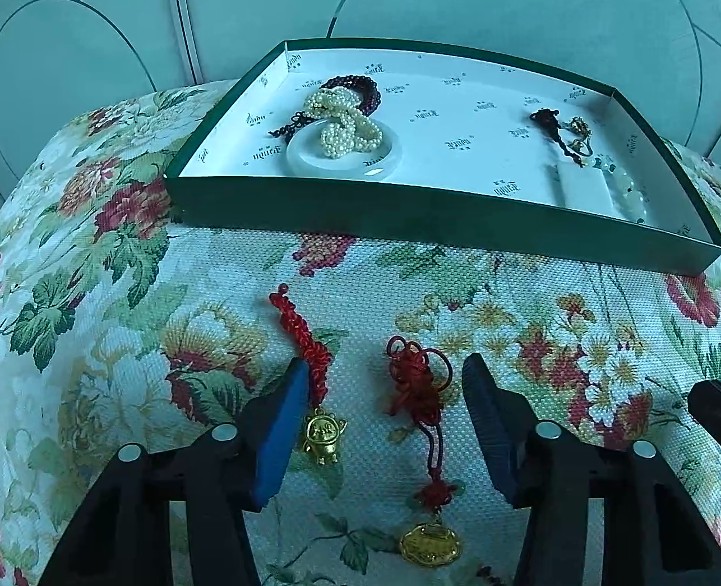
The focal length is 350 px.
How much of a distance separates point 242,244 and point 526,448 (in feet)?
0.496

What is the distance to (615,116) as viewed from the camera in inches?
9.10

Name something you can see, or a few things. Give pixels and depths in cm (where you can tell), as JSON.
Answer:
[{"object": "cloth-covered counter", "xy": [103, 296], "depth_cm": 15.0}, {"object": "box", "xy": [439, 224], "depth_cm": 15.0}, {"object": "bead bracelet", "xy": [355, 86]}, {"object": "tassel", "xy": [549, 123], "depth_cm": 21.8}, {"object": "dish", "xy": [383, 159], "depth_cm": 18.6}]

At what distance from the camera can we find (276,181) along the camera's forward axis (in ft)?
0.454

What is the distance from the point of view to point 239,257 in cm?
16.1

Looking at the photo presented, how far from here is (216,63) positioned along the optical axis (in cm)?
30.0

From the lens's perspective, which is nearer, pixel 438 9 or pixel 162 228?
pixel 162 228

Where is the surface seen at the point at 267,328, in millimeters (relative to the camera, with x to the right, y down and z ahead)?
(-40, 15, 142)

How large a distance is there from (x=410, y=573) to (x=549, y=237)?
0.512 feet

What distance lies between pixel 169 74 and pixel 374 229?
0.368 metres

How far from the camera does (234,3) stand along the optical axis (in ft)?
0.786

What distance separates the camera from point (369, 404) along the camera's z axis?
0.125m

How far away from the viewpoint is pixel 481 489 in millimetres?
105

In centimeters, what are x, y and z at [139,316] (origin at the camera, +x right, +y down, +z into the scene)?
(-10.9, 1.3, 14.4)

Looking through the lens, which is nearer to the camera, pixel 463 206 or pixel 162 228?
pixel 463 206

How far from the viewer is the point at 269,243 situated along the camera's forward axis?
166mm

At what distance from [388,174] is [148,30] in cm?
35.8

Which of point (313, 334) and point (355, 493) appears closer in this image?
point (355, 493)
